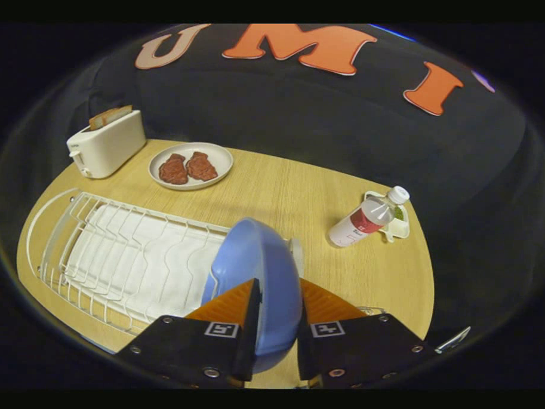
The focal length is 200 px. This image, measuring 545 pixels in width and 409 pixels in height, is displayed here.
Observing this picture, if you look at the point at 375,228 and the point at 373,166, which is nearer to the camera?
the point at 375,228

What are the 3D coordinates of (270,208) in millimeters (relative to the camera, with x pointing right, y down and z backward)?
(-4, 8, -405)

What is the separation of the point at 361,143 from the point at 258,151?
0.298 metres

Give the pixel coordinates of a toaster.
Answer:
(105, 144)

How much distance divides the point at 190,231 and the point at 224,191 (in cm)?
12.7

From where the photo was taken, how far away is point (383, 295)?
33.1cm

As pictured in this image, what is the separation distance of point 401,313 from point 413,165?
0.509m

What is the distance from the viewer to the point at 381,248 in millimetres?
402

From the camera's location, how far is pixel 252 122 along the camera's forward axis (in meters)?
0.485

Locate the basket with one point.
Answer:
(370, 310)

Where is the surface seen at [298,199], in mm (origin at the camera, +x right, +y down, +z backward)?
(57, -14, -434)

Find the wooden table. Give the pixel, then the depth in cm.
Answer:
(301, 194), 44.4 cm

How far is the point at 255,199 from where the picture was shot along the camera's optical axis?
411 mm

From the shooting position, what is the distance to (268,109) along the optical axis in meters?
0.448

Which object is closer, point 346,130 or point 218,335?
point 218,335

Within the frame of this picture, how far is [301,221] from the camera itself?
0.400m

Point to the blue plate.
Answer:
(256, 272)

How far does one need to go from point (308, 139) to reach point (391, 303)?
52.0cm

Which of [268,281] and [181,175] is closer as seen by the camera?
[268,281]

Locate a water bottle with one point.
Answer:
(368,217)

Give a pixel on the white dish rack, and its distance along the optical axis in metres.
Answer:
(122, 260), 0.259 metres

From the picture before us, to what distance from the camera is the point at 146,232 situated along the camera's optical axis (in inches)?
11.94

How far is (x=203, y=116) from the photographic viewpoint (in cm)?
47.7
